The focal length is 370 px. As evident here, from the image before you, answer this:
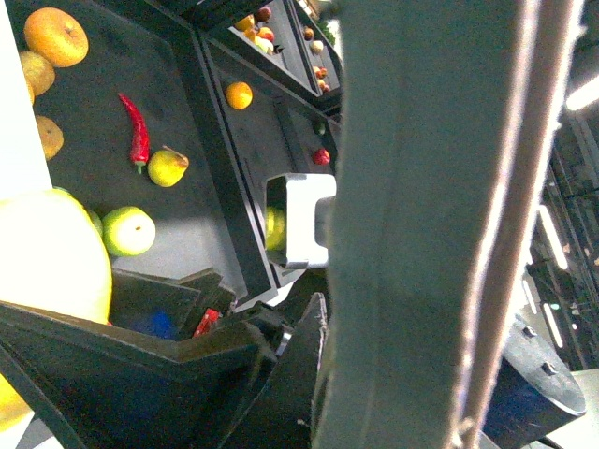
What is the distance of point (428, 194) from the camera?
7.4 centimetres

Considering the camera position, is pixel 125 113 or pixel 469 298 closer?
pixel 469 298

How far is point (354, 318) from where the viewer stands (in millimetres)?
89

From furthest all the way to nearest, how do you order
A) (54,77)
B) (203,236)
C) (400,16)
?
(203,236), (54,77), (400,16)

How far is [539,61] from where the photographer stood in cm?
6.7

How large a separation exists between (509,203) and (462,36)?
0.111 feet

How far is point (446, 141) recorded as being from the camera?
70 mm

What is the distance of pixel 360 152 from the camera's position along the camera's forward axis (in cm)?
7.8

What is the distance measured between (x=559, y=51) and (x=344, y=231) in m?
0.052

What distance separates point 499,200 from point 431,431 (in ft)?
0.193

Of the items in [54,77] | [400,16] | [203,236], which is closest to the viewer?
[400,16]

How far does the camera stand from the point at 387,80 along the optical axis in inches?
2.84

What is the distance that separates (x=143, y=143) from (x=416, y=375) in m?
0.740

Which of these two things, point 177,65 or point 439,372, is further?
point 177,65

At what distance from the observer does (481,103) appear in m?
0.067

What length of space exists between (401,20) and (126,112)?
79.8 cm

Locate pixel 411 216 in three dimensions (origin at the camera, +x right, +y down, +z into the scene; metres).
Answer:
(0.023, -0.002, 0.076)

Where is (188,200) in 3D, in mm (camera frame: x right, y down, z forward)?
(-246, -62, 833)

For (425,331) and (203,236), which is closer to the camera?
(425,331)

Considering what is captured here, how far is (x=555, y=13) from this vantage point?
6.6 centimetres

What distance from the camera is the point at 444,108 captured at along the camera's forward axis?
6.9cm

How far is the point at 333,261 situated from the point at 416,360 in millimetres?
30

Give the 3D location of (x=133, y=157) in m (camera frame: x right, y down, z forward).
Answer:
(-0.314, -0.135, 0.705)
